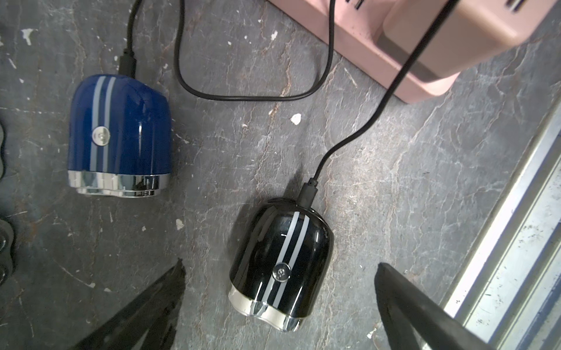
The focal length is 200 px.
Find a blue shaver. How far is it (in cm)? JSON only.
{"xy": [118, 133], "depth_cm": 10.9}
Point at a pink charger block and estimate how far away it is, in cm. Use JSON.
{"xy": [455, 27], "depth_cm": 7.1}
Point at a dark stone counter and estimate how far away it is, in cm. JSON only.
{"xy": [394, 169], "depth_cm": 13.7}
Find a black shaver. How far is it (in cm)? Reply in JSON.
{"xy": [280, 268], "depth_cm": 11.0}
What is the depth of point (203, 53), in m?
0.135
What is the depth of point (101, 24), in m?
0.136
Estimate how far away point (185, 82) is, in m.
0.137
